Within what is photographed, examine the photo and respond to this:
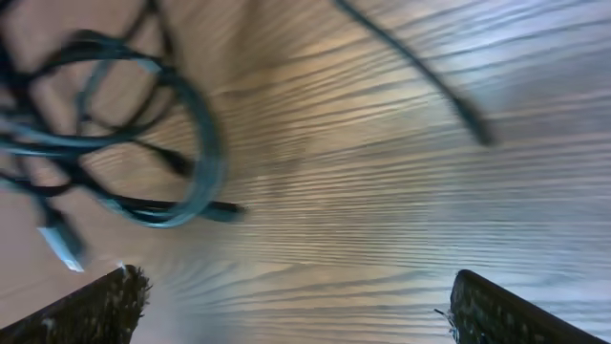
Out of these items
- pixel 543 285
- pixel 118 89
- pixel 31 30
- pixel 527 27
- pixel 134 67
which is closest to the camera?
pixel 527 27

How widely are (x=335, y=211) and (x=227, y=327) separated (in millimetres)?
218

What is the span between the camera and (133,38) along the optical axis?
316 mm

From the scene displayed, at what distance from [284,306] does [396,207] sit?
0.506 feet

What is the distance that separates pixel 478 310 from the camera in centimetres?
8.2

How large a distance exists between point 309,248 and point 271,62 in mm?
150

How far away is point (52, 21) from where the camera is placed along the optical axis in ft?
1.320

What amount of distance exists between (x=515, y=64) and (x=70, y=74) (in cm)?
49.4

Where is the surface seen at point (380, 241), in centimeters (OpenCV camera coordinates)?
(5.5, 5.0, 21.8)

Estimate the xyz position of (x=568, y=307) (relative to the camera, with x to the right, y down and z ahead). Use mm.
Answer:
(143, 74, 166)

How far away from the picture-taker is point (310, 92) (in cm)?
21.9

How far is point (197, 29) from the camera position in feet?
0.867

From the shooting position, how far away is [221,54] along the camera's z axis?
257mm

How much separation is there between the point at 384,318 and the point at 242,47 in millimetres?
235

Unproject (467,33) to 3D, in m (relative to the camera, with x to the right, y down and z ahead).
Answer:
(0.086, -0.071, 0.161)

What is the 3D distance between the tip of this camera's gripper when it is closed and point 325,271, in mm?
166

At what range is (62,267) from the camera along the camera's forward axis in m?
0.625

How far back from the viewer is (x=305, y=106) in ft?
0.739

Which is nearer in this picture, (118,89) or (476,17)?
(476,17)

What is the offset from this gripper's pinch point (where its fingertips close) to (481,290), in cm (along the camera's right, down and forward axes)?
(4.7, -0.3, -1.4)

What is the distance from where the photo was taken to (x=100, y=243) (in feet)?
1.604

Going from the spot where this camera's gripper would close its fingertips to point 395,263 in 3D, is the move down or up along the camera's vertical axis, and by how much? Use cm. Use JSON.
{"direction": "down", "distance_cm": 3.0}

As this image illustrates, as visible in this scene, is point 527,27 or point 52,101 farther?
point 52,101

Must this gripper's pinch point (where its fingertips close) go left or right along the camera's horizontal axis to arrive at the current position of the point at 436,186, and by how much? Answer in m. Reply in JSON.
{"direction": "right", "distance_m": 0.082}

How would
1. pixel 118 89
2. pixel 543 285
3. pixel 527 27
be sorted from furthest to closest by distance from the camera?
1. pixel 118 89
2. pixel 543 285
3. pixel 527 27

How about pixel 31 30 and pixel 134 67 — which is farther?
pixel 31 30

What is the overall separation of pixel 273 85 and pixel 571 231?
0.202m
